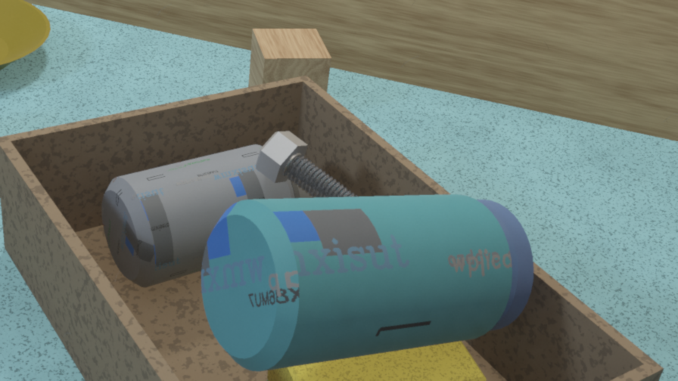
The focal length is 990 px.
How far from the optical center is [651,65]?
1.05 meters

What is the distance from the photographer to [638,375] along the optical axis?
0.44 meters

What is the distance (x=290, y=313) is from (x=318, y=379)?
0.276ft

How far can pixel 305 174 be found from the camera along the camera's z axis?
0.54 metres

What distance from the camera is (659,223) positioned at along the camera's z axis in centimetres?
68.2

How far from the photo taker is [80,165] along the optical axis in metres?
0.57

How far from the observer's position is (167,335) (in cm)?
52.8

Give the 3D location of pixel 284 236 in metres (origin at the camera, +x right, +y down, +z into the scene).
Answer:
(-0.021, 0.018, 0.388)

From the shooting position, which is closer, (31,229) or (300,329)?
(300,329)

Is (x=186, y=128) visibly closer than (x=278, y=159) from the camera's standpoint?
No

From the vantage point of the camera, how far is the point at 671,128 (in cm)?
108.5

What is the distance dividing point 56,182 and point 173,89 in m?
0.21

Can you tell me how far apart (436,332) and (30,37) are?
1.545 ft

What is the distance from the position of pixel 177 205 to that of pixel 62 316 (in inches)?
3.24

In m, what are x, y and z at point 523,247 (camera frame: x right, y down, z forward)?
(0.087, 0.027, 0.467)

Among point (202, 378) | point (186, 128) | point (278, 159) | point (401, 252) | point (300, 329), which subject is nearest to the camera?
point (300, 329)

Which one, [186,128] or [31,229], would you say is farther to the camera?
[186,128]

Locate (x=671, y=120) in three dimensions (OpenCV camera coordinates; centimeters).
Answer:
(36.2, -7.6, 108.1)

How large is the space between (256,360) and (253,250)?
44 mm

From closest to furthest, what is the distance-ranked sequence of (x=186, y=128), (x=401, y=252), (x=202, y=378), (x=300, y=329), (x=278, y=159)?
(x=300, y=329), (x=401, y=252), (x=202, y=378), (x=278, y=159), (x=186, y=128)

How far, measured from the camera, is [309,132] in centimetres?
64.0

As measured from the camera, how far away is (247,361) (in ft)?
1.33

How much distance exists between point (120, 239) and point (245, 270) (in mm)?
165
